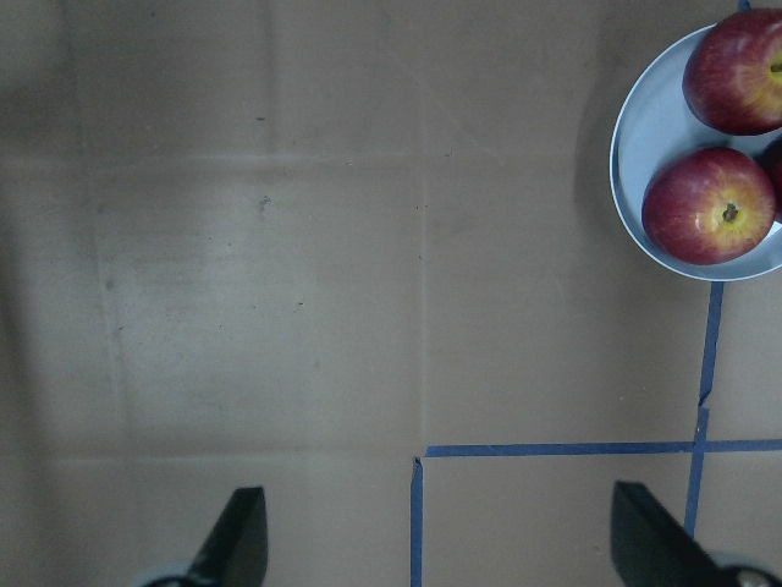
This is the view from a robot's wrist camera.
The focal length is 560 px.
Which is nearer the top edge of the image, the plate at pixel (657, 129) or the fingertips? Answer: The plate at pixel (657, 129)
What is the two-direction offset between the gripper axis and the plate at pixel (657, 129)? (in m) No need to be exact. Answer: 0.18 meters to the right / 0.15 meters up
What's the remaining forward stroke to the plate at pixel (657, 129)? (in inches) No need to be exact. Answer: 11 inches
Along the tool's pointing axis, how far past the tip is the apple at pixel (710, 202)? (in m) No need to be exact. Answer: 0.21 meters
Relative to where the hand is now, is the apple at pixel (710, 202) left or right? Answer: Right
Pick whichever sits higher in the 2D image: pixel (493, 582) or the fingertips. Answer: The fingertips
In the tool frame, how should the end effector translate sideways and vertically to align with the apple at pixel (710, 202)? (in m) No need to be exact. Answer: 0.19 meters to the right / 0.10 meters up
